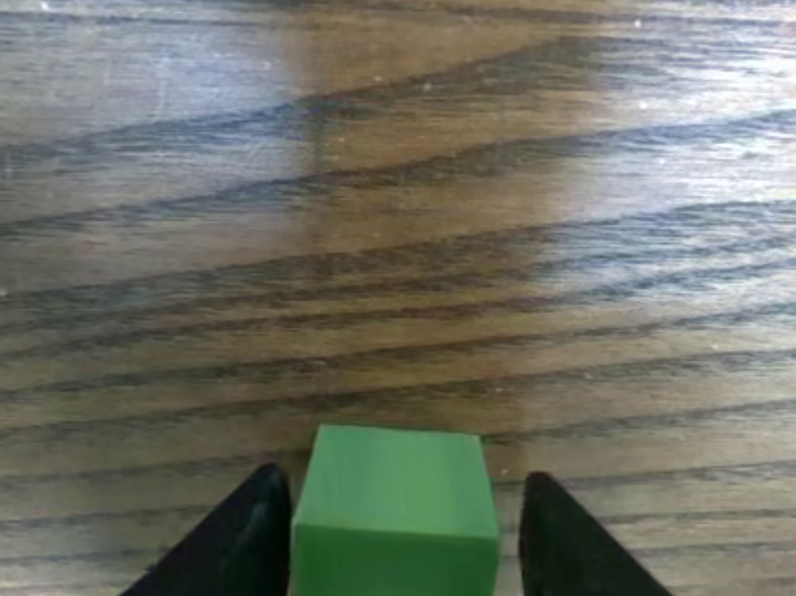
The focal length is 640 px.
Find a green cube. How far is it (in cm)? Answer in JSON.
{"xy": [395, 521], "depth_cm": 7.9}
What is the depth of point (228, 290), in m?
0.097
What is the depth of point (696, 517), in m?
0.107
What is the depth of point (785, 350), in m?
0.099
